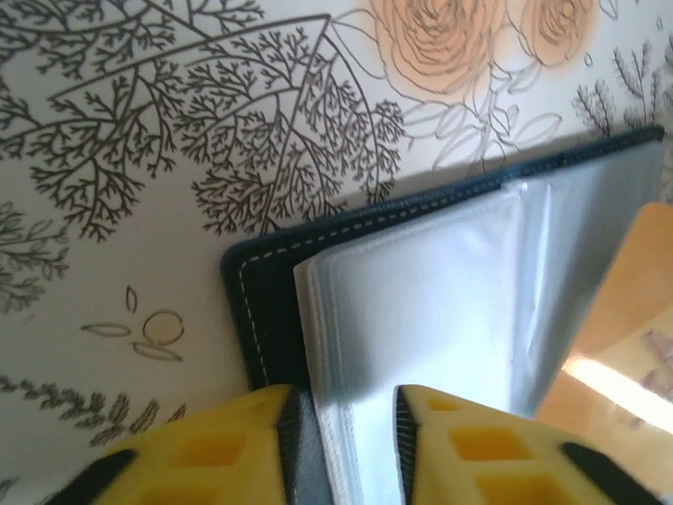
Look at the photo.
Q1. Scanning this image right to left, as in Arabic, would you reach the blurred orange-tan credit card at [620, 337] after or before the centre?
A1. Before

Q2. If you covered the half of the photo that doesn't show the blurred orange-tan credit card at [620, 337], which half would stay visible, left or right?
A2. Right

